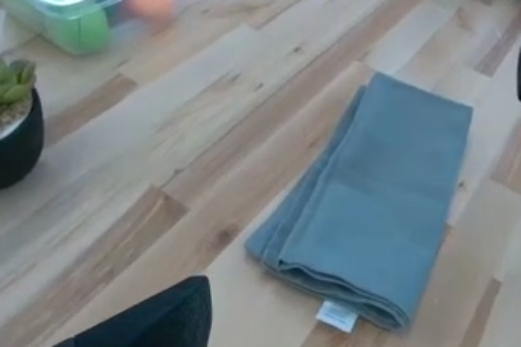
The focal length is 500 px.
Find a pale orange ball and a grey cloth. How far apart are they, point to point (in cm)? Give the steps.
Pale orange ball: at (151, 0), depth ≈ 49.8 cm
Grey cloth: at (348, 239), depth ≈ 36.0 cm
Offset across the image ≈ 30.4 cm
Depth offset = 49.8 - 36.0 = 13.8 cm
Distance = sqrt(offset across the image^2 + depth offset^2) = sqrt(30.4^2 + 13.8^2) = 33.4 cm
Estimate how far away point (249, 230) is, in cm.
37.9
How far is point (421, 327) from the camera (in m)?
0.348
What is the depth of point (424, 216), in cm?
39.6
